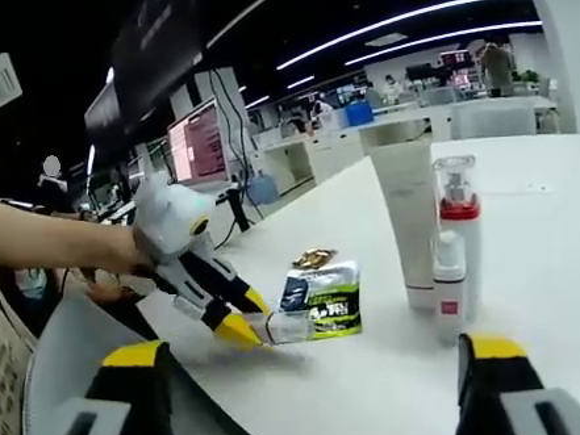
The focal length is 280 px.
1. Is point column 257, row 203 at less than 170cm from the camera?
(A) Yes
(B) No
B
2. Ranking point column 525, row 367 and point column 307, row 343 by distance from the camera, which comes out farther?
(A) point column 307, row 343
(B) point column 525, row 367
A
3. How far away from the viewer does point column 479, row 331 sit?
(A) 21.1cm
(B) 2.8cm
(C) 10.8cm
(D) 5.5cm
A
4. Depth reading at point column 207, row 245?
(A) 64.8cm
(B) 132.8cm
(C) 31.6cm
C
